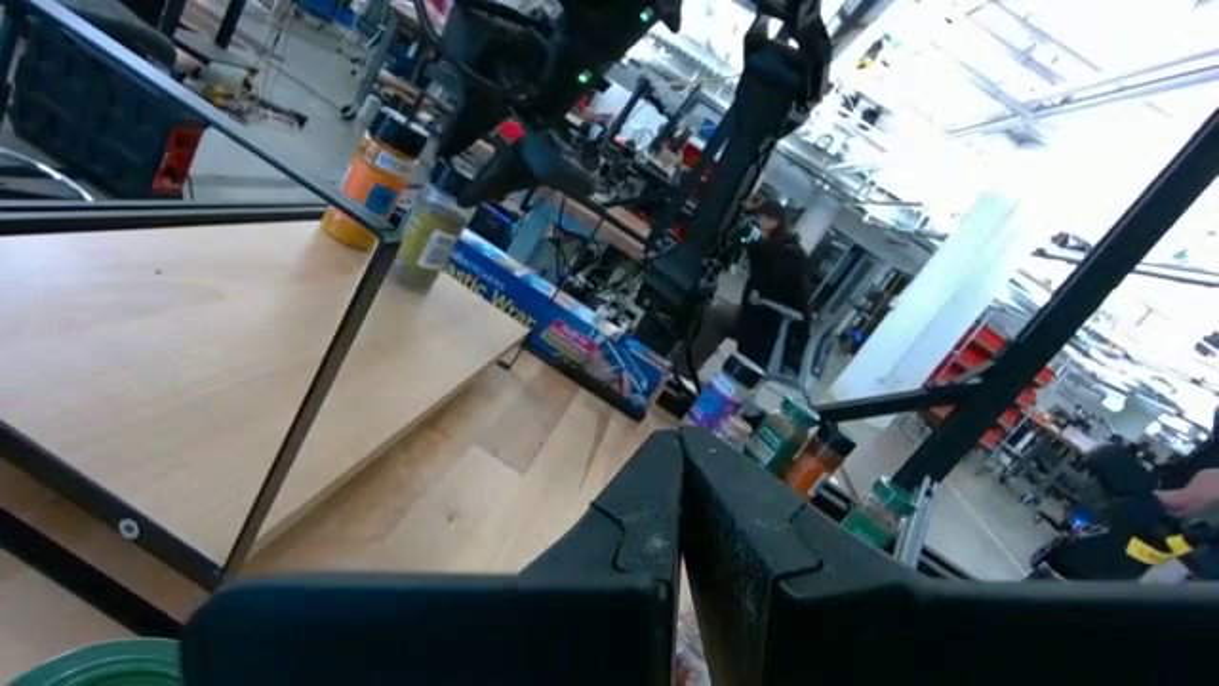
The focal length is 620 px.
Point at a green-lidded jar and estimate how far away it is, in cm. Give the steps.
Position in the image: (772, 446)
Opposite edges: (762, 421), (800, 447)
Size in pixels = √((800 − 762)² + (447 − 421)²) = 46 px
Physical size ≈ 4.9 cm
Depth = focal length × physical size / size in pixels = 620 × 4.9 / 46 = 66.0 cm
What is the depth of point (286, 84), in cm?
351.5
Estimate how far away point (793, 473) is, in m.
0.701
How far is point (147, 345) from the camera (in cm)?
27.7
